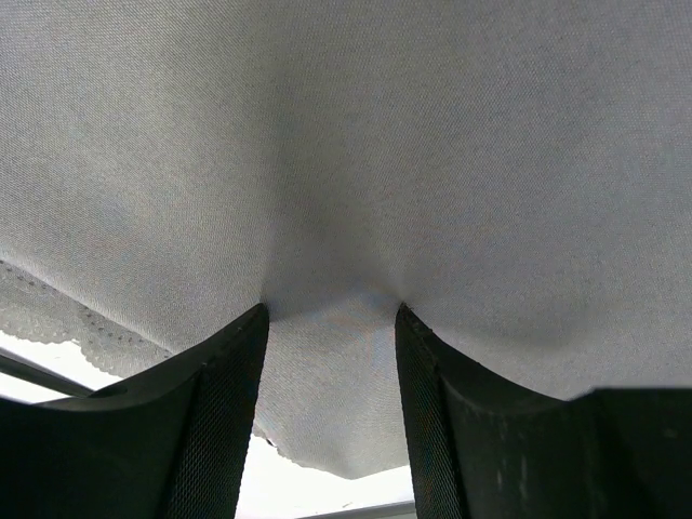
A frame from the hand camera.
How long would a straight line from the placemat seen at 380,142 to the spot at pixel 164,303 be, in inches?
roughly 3.7 in
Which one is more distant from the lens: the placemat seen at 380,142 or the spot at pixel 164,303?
the spot at pixel 164,303
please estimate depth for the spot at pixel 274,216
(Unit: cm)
roughly 12.3 cm
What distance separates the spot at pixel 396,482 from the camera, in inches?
roughly 11.2 in
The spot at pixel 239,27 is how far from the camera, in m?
roughly 0.093 m
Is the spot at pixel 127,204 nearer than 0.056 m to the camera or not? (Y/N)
N
